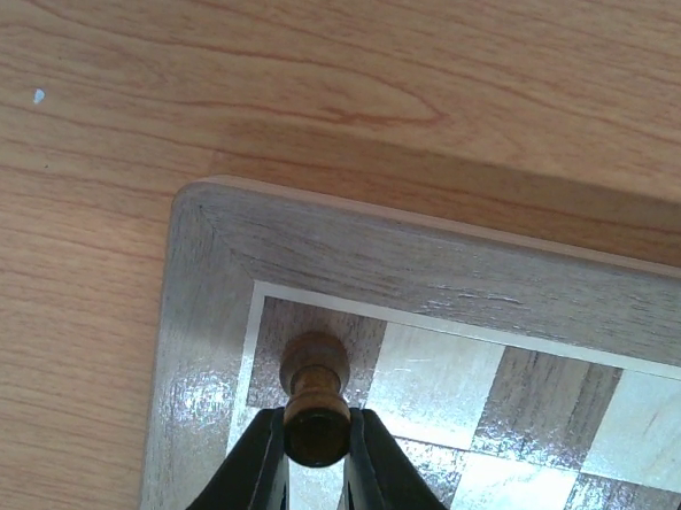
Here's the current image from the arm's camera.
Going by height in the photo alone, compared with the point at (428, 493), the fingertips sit higher.
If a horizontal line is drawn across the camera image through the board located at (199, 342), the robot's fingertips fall below it.
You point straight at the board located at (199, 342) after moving 30mm left and 9mm up.
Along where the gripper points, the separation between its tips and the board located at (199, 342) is 22mm.
